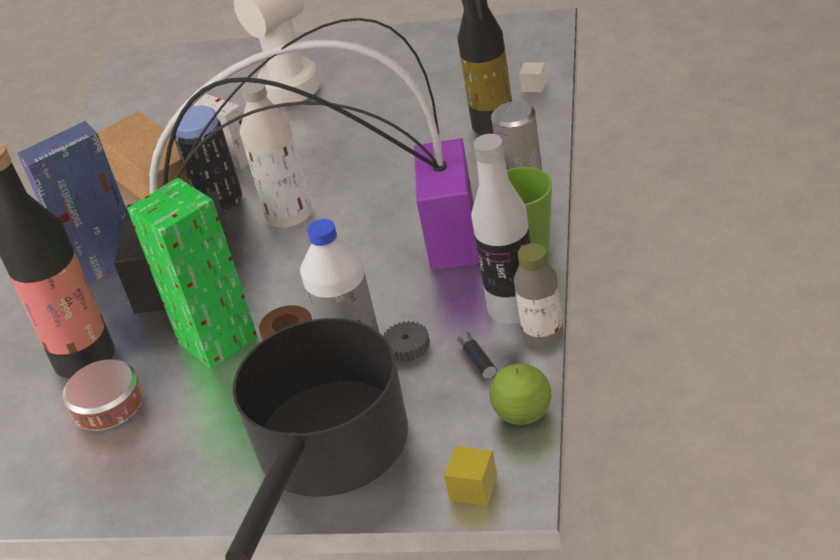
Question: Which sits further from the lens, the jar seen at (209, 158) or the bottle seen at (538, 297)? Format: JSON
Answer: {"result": "jar"}

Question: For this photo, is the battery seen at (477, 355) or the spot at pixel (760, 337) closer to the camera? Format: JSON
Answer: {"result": "battery seen at (477, 355)"}

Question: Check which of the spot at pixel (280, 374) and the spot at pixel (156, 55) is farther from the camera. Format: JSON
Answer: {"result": "spot at pixel (156, 55)"}

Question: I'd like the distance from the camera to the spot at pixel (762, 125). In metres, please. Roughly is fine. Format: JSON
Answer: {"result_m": 2.9}

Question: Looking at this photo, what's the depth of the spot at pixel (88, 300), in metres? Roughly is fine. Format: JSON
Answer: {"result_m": 1.5}

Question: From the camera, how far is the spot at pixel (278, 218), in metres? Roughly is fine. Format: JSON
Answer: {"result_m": 1.7}

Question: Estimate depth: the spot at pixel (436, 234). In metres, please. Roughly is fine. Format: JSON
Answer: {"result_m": 1.6}

